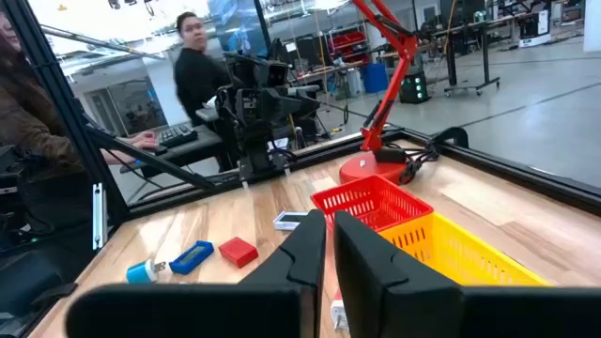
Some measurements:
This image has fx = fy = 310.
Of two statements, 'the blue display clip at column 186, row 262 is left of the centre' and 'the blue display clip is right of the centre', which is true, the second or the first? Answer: the first
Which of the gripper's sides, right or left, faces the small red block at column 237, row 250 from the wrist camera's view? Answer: left
